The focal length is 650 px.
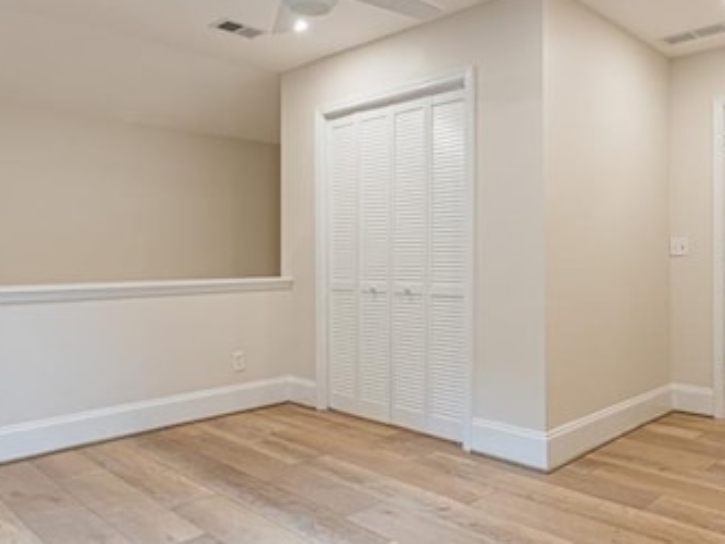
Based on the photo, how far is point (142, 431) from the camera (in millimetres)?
4077

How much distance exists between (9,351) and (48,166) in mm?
1934

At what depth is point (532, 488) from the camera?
304 cm

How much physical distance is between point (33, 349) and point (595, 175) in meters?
3.27

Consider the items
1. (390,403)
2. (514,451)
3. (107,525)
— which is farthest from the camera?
(390,403)

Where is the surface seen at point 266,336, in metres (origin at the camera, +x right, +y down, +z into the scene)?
(-0.68, 0.45, 4.74)

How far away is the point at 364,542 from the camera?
8.36ft

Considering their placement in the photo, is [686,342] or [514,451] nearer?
[514,451]

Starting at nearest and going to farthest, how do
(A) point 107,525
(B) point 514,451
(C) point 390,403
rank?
(A) point 107,525 < (B) point 514,451 < (C) point 390,403

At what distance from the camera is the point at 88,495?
10.1 ft

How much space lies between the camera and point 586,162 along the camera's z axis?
3.52 metres

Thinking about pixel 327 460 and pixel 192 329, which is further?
pixel 192 329

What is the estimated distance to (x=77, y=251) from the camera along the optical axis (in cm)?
522

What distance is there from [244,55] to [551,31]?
2.23 metres

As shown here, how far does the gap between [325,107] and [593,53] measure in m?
1.83

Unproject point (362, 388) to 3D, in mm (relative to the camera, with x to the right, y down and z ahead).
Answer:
(11, 764, 4372)

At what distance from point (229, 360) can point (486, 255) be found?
6.60ft

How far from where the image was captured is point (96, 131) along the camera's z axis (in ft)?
17.1

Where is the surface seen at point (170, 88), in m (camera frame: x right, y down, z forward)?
(-1.46, -1.42, 4.98)

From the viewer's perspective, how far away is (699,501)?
284cm

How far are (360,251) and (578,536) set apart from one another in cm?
230

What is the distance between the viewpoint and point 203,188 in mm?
5931

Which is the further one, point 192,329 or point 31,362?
point 192,329
